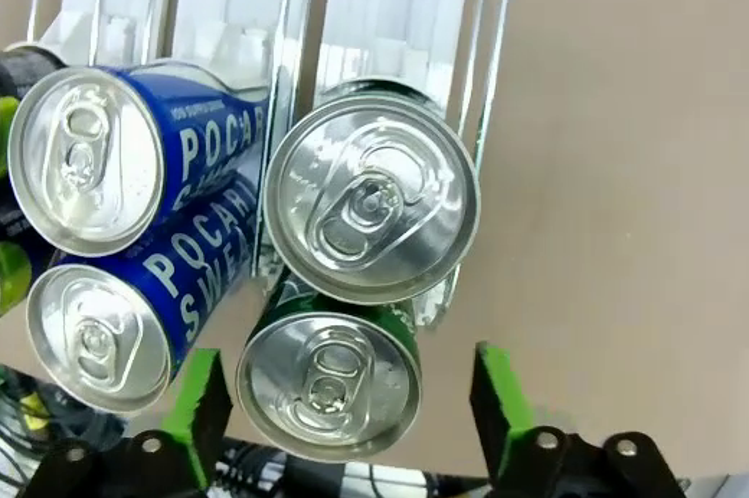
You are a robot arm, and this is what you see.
[INFO] distance camera to the blue can at 115,147 (m): 0.124
[INFO] distance camera to the silver-topped can at 329,367 (m): 0.135
[INFO] the silver-topped can at 329,367 breadth (m): 0.050
